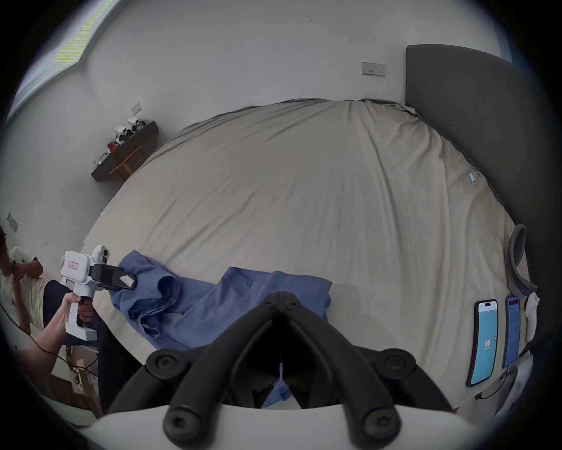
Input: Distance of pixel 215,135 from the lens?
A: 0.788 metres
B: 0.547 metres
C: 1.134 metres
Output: A: 0.788 metres
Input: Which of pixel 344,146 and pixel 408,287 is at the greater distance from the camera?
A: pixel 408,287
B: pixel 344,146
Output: B: pixel 344,146
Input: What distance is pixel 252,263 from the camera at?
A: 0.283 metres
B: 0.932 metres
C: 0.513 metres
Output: A: 0.283 metres
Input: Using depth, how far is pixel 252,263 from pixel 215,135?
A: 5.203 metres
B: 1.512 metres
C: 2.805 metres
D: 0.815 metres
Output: D: 0.815 metres
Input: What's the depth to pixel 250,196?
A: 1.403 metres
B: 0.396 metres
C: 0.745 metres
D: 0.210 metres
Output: B: 0.396 metres
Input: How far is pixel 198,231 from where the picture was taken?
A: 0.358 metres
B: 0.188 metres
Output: A: 0.358 metres
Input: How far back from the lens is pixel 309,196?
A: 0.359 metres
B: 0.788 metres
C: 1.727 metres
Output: A: 0.359 metres
